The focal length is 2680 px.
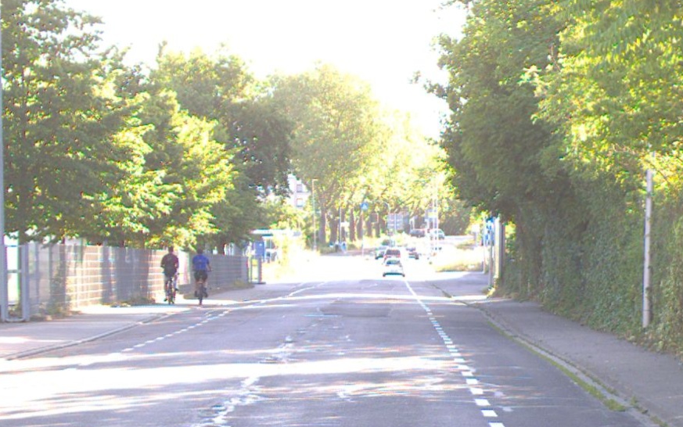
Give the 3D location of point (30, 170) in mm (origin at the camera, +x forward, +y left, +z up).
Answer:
(60898, 7038, 961)

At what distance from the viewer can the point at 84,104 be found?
206ft

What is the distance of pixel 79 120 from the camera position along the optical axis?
205 feet

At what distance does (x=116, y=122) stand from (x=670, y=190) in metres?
21.0

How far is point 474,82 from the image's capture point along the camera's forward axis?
58.9m

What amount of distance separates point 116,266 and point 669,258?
2930 centimetres

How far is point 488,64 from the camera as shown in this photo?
55.3 m

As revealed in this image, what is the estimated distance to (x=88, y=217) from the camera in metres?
69.6

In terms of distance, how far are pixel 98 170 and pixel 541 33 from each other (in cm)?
1320

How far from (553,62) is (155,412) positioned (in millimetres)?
26911

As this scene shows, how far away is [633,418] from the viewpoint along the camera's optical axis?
75.4 ft

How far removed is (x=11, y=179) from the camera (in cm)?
6312

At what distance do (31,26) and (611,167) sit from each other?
1617cm

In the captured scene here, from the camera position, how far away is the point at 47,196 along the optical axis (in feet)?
206

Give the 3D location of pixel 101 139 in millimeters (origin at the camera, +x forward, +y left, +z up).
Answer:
(63199, 5625, 1722)

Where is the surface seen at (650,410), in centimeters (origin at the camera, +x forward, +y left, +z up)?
(2373, -275, -174)

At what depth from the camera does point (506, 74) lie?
55.3 meters

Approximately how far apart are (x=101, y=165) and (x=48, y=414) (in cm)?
4151
